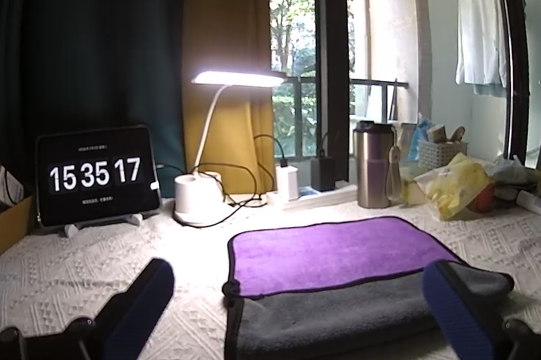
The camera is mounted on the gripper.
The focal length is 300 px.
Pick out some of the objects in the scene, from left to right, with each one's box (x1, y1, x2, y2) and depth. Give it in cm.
- tablet with clock display: [36, 126, 161, 227]; 46.3 cm
- white tablet stand: [64, 213, 143, 239]; 40.5 cm
- white desk lamp: [174, 71, 285, 224]; 52.2 cm
- white power strip: [266, 181, 357, 212]; 57.6 cm
- white charger: [275, 166, 300, 201]; 54.8 cm
- yellow plastic bag: [415, 153, 492, 221]; 48.2 cm
- gray woven basket: [418, 140, 467, 170]; 64.3 cm

